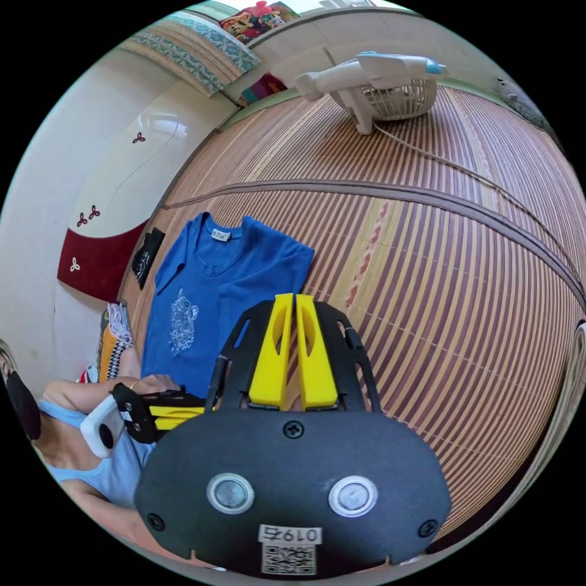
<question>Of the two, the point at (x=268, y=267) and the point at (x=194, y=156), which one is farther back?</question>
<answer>the point at (x=194, y=156)</answer>
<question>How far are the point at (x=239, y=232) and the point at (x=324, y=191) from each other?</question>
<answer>9 inches</answer>
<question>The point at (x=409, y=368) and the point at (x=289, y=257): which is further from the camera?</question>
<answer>the point at (x=289, y=257)</answer>
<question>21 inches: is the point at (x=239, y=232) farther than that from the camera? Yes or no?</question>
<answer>no</answer>
